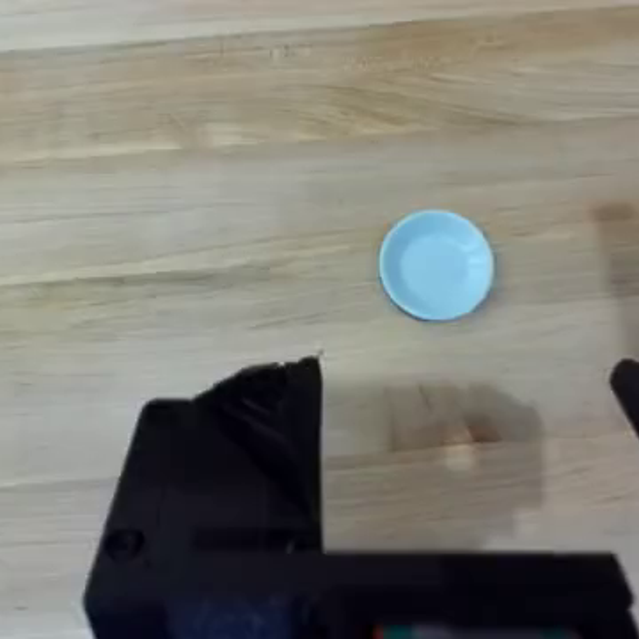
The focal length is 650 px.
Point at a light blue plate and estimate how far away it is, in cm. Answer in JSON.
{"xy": [435, 258], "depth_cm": 45.9}
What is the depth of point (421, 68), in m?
0.49
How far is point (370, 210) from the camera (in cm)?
47.1
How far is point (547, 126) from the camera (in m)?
0.48
